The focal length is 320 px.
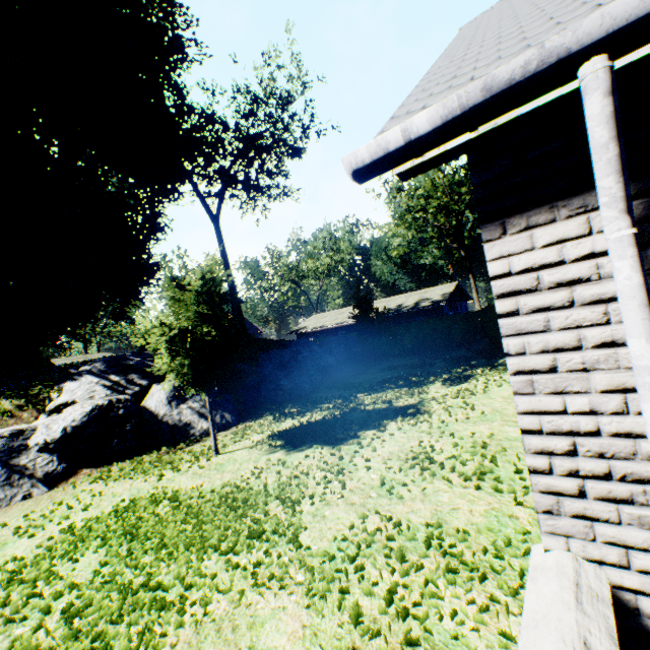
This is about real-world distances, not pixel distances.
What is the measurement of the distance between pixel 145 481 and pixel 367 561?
565cm

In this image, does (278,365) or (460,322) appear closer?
(278,365)

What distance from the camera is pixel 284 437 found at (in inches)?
324

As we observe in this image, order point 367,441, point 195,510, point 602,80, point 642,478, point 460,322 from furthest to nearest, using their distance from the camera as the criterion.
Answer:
point 460,322 > point 367,441 > point 195,510 > point 642,478 > point 602,80

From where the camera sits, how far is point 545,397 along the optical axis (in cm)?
186

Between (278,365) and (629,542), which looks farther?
(278,365)

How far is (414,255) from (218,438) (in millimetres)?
69936

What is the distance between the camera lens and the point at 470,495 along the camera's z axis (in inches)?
157

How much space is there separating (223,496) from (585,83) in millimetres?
6344

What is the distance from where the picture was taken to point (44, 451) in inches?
326

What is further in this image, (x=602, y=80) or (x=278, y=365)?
(x=278, y=365)

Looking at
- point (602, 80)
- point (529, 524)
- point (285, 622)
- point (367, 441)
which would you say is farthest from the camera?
point (367, 441)

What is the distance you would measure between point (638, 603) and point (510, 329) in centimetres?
153

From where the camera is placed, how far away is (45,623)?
3307mm

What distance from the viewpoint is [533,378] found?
6.19ft

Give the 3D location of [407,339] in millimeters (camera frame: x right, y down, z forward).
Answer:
(6391, 1137, 25094)

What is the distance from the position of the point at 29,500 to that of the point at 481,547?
29.8ft

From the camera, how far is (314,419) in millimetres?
9703

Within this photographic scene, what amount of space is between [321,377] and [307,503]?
1476cm

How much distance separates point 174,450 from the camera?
29.8 ft

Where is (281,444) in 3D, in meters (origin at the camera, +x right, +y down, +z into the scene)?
(-1.05, 2.90, 7.91)

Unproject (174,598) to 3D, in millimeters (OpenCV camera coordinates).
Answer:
(-1563, 2836, 3367)

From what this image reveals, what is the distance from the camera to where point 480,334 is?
22.0 m
